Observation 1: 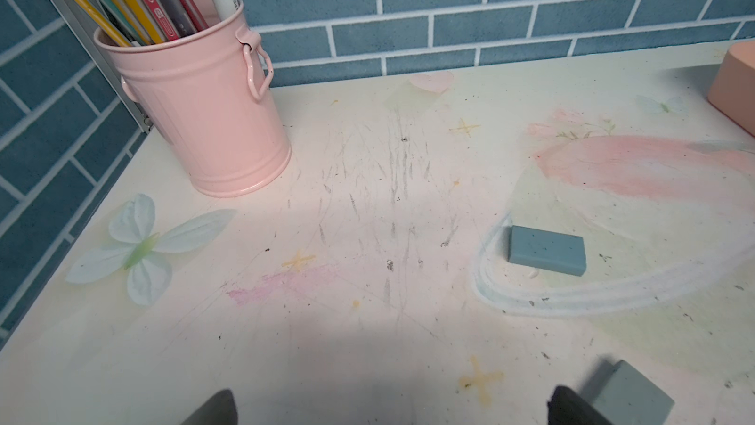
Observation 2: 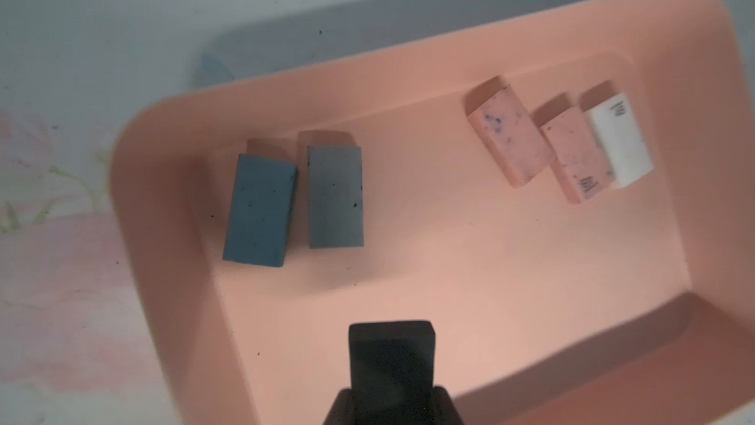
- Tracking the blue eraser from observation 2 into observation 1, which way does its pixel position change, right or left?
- Right.
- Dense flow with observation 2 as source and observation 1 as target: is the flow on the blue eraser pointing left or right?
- Right.
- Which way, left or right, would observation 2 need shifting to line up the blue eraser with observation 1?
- Right.
